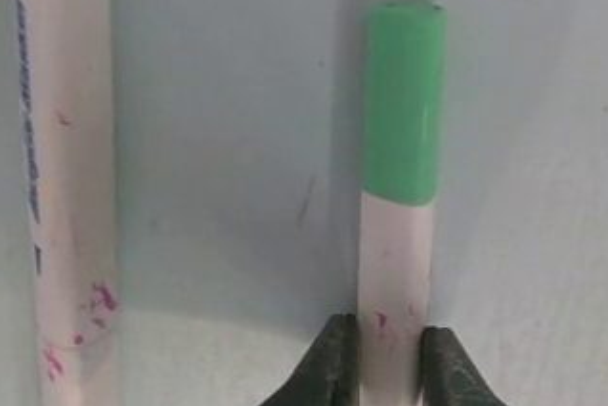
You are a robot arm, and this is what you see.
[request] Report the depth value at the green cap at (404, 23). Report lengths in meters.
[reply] About 0.13 m
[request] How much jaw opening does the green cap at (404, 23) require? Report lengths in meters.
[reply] About 0.01 m
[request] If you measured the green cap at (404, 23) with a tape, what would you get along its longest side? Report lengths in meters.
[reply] About 0.03 m
